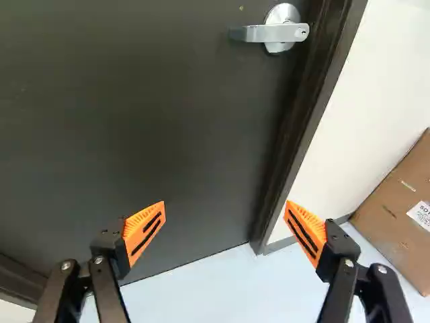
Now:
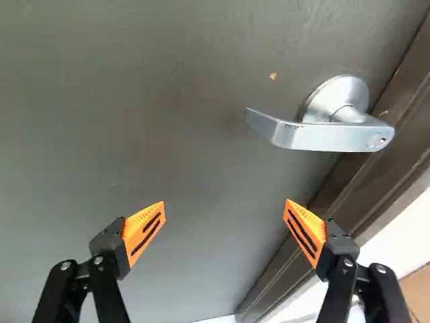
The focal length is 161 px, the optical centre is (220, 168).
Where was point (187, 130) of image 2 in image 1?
[197, 50]
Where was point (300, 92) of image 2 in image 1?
[258, 17]
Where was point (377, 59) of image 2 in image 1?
out of view
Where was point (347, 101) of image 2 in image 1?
[286, 18]
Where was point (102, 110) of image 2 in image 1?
[150, 40]
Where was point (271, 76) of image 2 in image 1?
[240, 8]
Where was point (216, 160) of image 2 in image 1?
[216, 73]
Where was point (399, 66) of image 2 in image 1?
out of view
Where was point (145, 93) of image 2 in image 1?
[172, 26]
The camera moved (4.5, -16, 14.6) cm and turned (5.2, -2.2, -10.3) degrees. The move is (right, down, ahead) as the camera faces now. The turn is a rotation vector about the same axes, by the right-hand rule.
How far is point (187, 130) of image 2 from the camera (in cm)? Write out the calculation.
Match in image 1: (197, 50)
Lens distortion: small
Without the rotation = (197, 50) rotated by (-5.2, 2.2, 10.3) degrees = (223, 70)
Disparity in y = 70 − 130 = -60 px
Pixels from centre = 70 − 168 = -98 px
Depth = (focal length × move down − pixels from centre × move ahead) ÷ disparity = (161 × (-16) − (-98) × 14.6) ÷ (-60) = (-2576 − (-1430.8)) ÷ (-60) = -1145.2 ÷ (-60) = 19.1 cm
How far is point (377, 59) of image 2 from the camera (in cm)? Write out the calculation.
Match in image 1: out of view, so can't triangulate
Depth ≈ 17.3 cm
